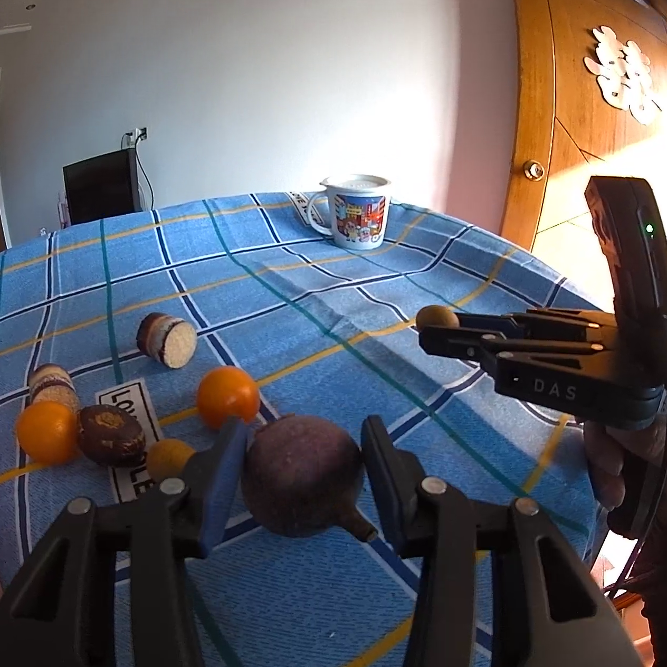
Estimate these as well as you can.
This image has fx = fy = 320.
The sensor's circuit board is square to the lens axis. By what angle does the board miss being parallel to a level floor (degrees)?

~57 deg

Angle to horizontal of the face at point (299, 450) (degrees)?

~8 deg

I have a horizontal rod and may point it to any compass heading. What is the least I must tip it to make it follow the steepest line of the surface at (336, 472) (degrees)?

~25 deg

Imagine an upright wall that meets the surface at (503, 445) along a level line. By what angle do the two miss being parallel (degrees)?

~90 deg

